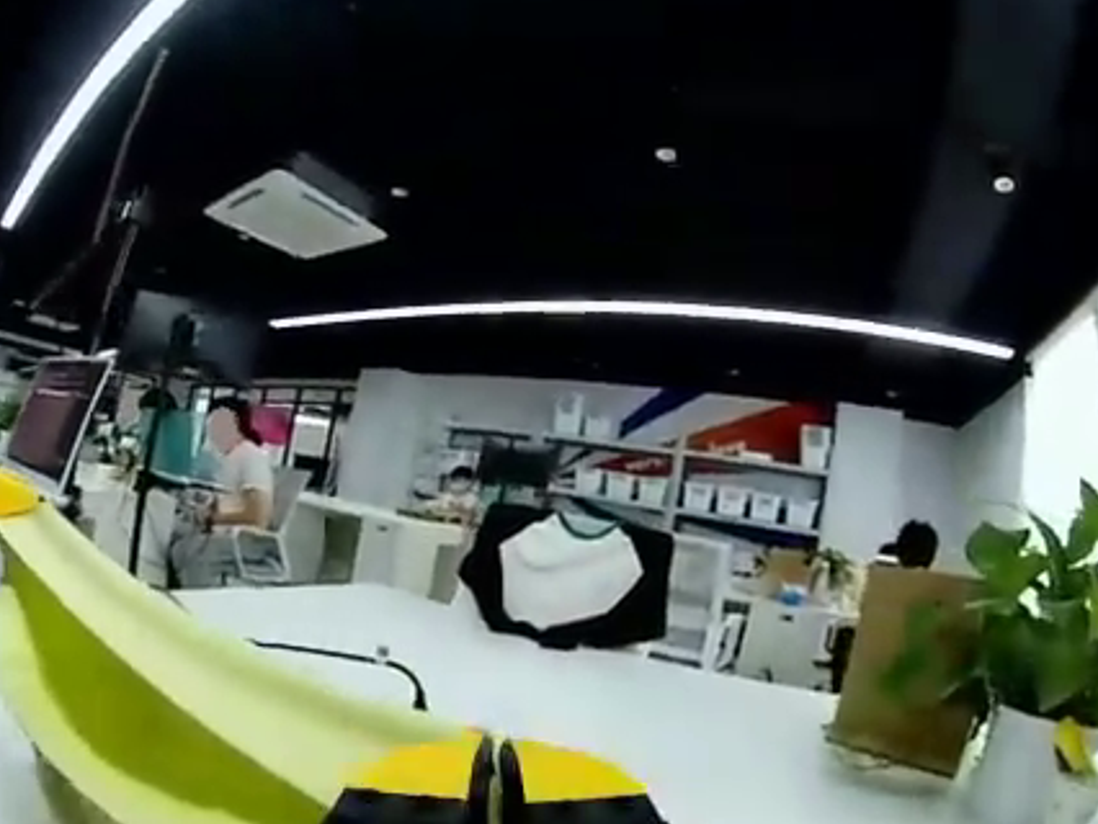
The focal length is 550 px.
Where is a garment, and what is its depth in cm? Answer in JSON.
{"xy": [601, 585], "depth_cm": 111.6}
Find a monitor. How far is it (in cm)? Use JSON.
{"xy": [65, 392], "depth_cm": 73.9}
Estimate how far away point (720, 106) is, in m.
1.716
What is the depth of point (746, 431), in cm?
482.7
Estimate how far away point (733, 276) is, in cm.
318.1
